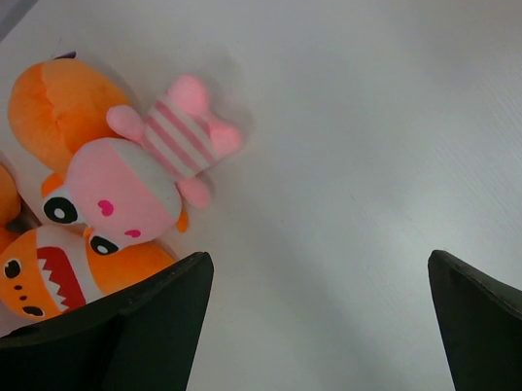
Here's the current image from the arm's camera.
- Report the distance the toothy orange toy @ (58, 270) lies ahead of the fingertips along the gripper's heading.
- 13.0 centimetres
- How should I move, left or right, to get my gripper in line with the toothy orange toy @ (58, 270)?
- Left
